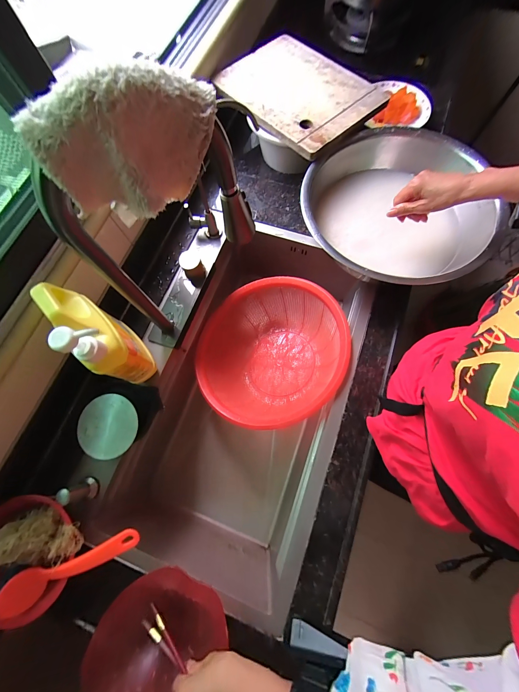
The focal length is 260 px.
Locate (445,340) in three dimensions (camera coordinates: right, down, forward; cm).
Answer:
(29.8, -0.9, 41.1)

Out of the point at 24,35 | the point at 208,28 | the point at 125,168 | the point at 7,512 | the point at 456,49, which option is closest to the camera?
the point at 125,168

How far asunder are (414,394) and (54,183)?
0.51m

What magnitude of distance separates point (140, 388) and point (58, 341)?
0.23 metres

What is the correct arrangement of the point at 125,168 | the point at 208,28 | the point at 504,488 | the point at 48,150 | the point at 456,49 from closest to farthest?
the point at 504,488, the point at 48,150, the point at 125,168, the point at 208,28, the point at 456,49

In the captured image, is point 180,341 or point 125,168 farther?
point 180,341

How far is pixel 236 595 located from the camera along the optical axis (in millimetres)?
433

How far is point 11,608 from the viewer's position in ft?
1.22

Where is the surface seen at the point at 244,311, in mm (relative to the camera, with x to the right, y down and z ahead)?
(-42, -96, 709)

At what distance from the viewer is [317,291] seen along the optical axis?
593 mm

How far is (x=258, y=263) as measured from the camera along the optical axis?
736mm

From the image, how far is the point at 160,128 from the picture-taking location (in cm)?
24.1

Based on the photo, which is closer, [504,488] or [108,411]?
[504,488]

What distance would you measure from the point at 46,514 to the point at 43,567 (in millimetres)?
74

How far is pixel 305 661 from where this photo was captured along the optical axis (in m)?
0.29

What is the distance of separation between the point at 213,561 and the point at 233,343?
0.48 meters

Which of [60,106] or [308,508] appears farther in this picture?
[308,508]

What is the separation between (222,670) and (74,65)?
47.49 inches

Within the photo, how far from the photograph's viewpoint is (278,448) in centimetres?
68.3

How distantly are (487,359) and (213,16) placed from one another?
831mm

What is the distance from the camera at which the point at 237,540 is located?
589 mm

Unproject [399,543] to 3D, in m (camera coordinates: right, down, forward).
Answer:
(0.618, 0.872, 1.134)

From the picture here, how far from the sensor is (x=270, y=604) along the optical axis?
431 millimetres
